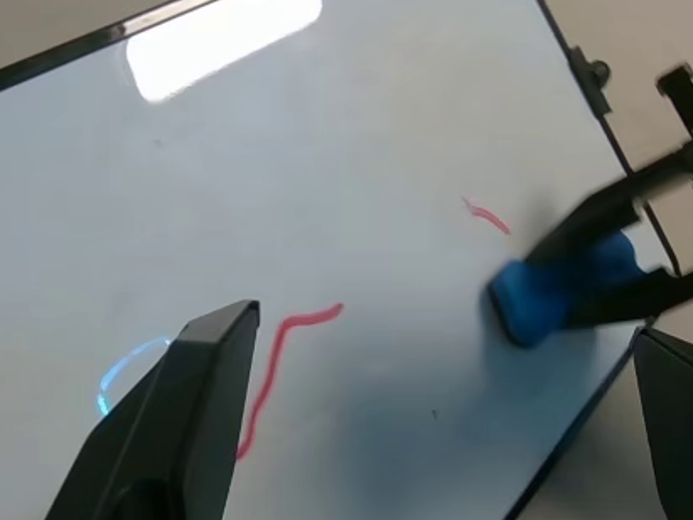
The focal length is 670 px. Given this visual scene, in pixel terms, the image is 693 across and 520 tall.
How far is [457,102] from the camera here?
23.2 centimetres

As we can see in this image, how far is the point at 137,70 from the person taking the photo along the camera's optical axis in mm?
173

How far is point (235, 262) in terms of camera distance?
0.179 m

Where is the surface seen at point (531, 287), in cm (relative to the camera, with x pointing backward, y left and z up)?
(-23.5, -6.7, -1.0)

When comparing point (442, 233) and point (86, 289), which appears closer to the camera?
point (86, 289)

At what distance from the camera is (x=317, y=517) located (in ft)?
0.593

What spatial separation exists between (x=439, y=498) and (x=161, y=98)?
0.463ft

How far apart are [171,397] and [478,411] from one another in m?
0.148

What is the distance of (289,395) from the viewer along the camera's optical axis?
0.597ft

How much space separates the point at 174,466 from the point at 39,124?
10.9 centimetres

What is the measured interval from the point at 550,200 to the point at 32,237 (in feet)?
0.589

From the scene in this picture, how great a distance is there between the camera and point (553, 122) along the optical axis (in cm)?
26.0

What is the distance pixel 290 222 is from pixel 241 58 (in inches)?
1.84

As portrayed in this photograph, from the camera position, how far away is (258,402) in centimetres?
17.7

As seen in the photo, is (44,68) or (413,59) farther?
(413,59)

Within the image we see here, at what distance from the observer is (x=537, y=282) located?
23.8 cm

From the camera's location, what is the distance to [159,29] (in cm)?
17.8

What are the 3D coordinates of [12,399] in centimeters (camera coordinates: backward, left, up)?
(-14.6, 7.2, -3.0)

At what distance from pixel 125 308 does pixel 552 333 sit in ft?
0.497

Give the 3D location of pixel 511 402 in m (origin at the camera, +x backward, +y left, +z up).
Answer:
(-0.227, -0.058, -0.050)

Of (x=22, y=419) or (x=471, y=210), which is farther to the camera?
(x=471, y=210)
